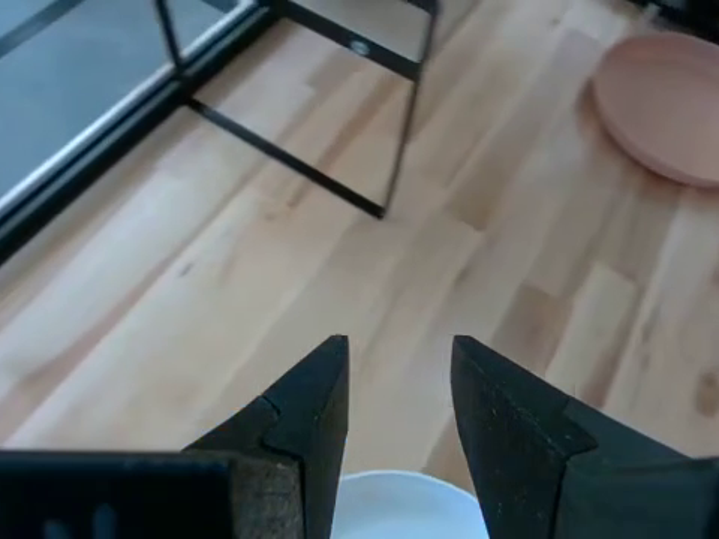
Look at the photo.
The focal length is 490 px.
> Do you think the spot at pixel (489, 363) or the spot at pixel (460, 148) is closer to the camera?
Pretty sure it's the spot at pixel (489, 363).
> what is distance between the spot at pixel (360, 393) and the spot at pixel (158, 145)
~25.9 centimetres
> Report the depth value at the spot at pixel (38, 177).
Somewhere near 35.8 centimetres.
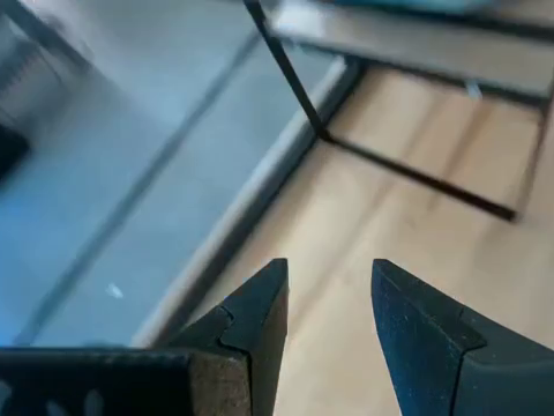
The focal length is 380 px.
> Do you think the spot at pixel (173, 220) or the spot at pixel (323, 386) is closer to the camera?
Pretty sure it's the spot at pixel (323, 386).
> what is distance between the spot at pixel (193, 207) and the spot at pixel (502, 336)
~164.8 centimetres
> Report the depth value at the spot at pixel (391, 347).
Somewhere near 8.6 centimetres.
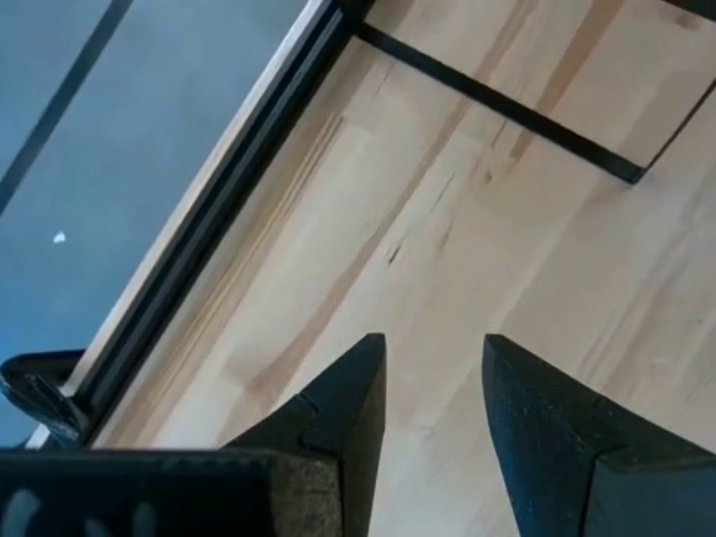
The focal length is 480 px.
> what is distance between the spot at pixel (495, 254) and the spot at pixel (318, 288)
~11.2 centimetres
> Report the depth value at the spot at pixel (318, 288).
Somewhere near 30.9 centimetres.
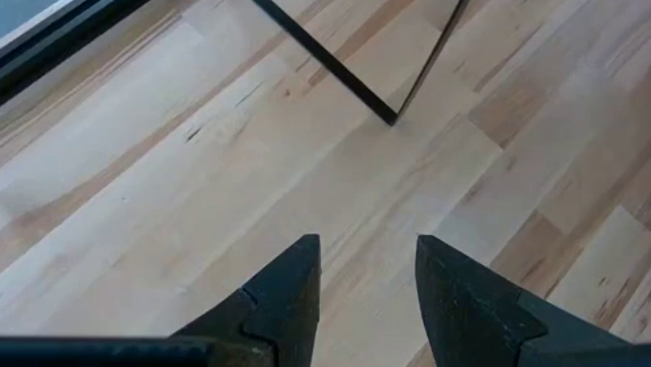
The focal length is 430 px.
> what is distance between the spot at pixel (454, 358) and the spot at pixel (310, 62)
~27.9 centimetres
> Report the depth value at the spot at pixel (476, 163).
Somewhere near 31.5 centimetres.
